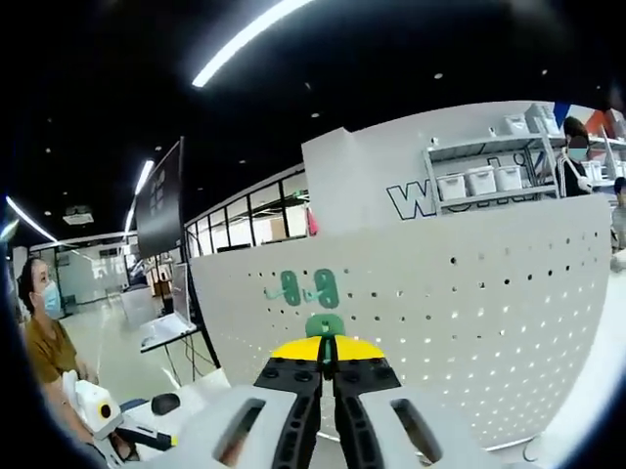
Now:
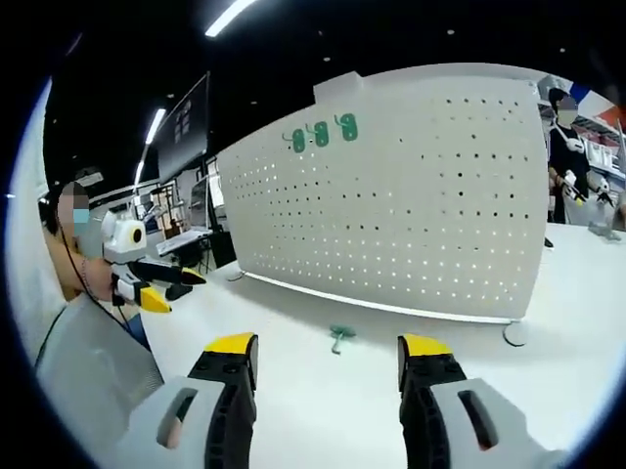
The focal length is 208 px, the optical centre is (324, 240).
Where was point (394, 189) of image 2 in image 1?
[432, 372]
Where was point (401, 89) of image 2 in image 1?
[466, 227]
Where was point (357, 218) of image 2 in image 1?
hidden
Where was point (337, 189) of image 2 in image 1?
hidden
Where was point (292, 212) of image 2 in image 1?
hidden
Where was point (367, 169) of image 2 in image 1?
[397, 350]
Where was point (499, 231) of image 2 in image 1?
[539, 386]
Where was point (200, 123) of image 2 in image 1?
[172, 204]
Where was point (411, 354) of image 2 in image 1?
on the gripper
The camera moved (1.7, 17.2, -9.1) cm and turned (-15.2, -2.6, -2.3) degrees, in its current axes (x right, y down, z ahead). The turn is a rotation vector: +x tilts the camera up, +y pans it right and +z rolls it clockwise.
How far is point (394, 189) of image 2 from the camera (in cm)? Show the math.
Same point in image 1: (432, 372)
Lens distortion: too large to triangulate
Depth by eye ≈ 28.1 cm
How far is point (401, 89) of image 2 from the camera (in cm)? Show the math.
Same point in image 1: (466, 227)
Lens distortion: too large to triangulate
Depth by eye ≈ 22.1 cm
